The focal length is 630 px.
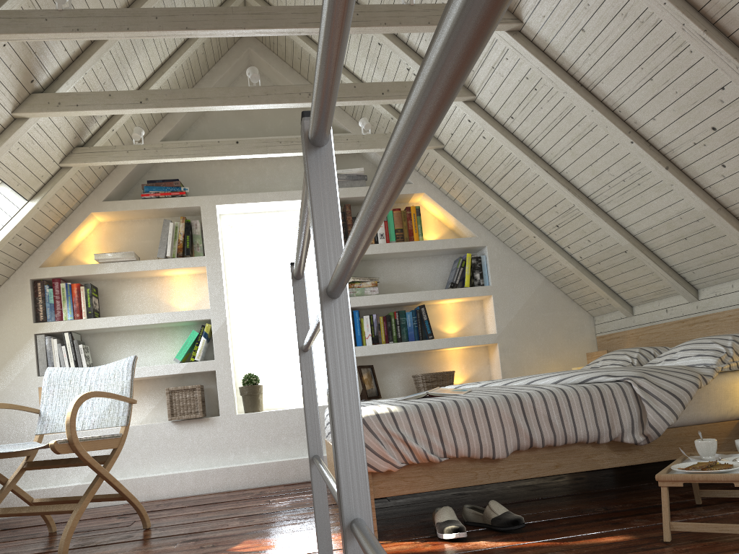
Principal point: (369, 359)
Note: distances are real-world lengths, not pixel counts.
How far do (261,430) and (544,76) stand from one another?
8.23ft

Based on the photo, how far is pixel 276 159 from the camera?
4269mm

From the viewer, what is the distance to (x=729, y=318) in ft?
9.41

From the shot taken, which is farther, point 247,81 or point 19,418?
point 247,81

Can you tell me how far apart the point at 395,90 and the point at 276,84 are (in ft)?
5.23

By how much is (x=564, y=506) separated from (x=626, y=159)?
1.51 meters

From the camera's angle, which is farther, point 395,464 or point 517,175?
point 517,175

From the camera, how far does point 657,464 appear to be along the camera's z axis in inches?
124

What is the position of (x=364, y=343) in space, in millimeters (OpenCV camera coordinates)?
(-30, -107, 4112)

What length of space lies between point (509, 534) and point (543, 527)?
0.13 meters

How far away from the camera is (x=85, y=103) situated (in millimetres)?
2810

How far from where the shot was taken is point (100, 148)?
339 cm

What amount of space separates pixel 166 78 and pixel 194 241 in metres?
0.93

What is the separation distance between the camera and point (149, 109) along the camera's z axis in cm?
286

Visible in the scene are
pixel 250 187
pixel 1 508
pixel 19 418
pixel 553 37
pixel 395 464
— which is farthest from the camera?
pixel 250 187

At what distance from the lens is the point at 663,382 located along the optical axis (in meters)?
2.28

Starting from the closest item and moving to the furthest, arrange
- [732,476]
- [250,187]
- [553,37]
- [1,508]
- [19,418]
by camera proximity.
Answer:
[732,476]
[553,37]
[1,508]
[19,418]
[250,187]

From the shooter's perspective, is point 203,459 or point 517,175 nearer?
point 517,175

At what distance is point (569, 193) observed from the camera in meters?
3.18

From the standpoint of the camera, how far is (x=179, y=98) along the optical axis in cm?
287

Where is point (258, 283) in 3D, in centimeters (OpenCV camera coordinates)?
(-77, -52, 436)

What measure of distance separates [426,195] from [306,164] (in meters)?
3.65

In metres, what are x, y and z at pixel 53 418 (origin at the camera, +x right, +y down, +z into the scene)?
(-1.47, 0.28, 2.96)
